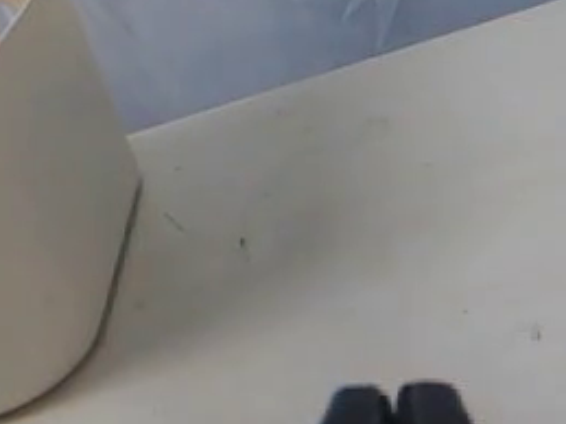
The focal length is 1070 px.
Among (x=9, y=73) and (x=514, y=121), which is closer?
(x=9, y=73)

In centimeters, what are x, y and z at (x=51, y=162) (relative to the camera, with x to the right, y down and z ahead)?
(-10.6, -2.3, 51.1)

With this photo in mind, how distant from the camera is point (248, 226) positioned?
570 millimetres

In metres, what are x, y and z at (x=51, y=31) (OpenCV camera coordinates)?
(-0.114, -0.090, 0.549)

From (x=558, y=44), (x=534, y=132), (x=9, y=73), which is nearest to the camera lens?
(x=9, y=73)

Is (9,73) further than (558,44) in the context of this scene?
No

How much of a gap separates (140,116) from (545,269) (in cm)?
47.7

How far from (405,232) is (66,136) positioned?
0.564ft

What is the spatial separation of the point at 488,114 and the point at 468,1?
23.3 cm

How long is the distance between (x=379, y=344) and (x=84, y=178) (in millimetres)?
187

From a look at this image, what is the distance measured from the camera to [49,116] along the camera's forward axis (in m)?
0.521

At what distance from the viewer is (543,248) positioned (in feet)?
1.525

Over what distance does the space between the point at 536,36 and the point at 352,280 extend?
9.34 inches

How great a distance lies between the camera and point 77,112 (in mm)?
563

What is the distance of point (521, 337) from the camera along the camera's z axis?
42.3 centimetres

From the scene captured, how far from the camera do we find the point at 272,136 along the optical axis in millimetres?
649

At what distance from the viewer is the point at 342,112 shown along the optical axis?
2.117 feet

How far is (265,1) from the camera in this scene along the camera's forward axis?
2.623ft

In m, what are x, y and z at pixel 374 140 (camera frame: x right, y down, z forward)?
(0.051, -0.040, 0.600)

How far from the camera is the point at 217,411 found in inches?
17.77

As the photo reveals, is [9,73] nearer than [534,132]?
Yes

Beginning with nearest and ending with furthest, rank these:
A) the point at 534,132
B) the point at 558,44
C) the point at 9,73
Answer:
the point at 9,73 → the point at 534,132 → the point at 558,44

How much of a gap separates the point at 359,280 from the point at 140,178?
0.213m
